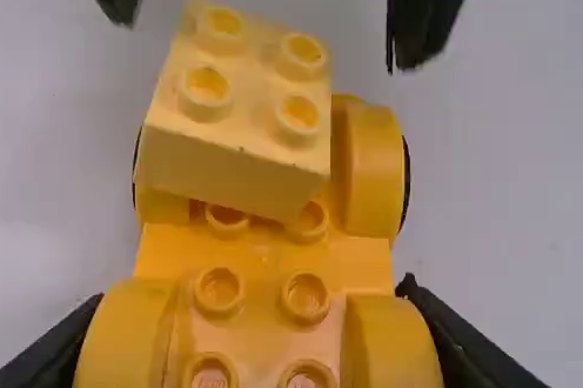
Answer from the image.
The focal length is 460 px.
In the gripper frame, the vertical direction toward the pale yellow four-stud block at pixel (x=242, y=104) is up.
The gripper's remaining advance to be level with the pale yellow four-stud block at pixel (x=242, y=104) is 0.007 metres.
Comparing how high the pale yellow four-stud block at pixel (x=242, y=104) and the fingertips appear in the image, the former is higher.
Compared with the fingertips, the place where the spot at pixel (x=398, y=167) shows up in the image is higher.
